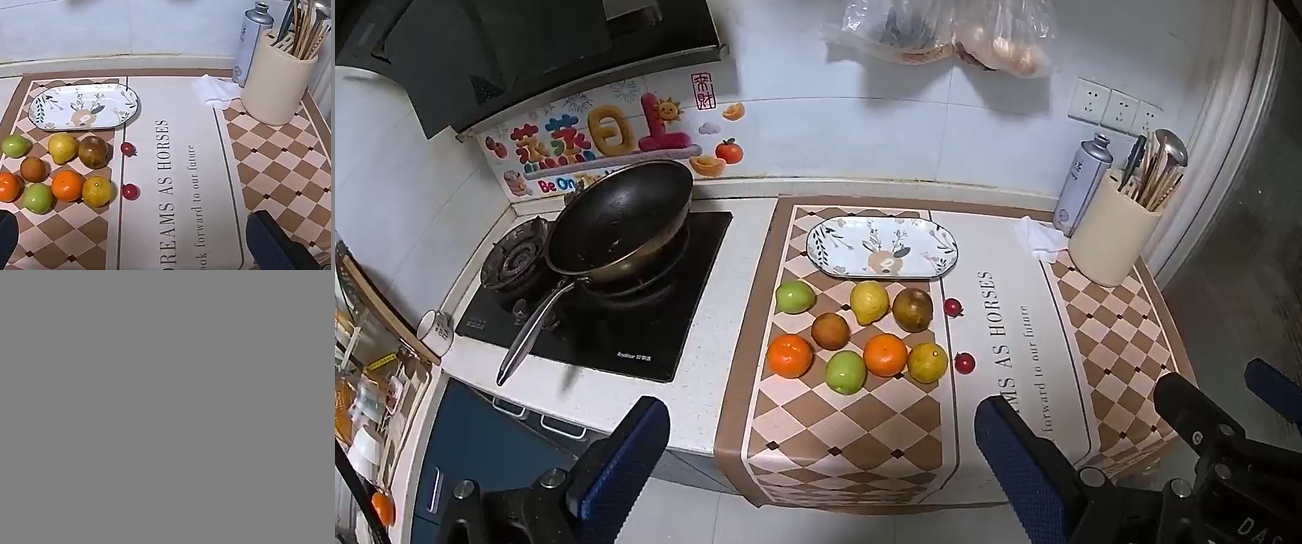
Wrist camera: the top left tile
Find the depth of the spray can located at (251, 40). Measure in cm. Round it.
65 cm.
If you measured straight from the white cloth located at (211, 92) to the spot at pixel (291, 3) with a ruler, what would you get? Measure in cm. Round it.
32 cm.
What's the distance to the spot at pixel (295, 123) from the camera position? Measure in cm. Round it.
68 cm.
